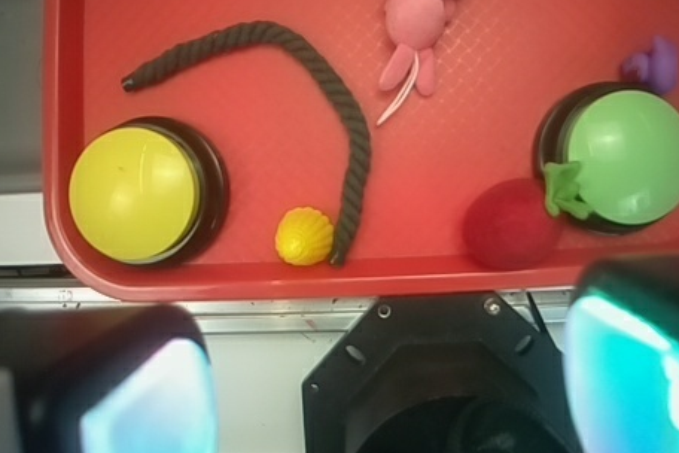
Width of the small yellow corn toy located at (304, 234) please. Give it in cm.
3.1

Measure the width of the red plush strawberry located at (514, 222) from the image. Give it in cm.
5.0

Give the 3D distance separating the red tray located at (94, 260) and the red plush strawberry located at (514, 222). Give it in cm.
23.0

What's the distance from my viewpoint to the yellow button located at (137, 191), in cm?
24.4

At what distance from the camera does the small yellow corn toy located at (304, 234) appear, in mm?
255

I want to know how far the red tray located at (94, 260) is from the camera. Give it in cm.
26.7

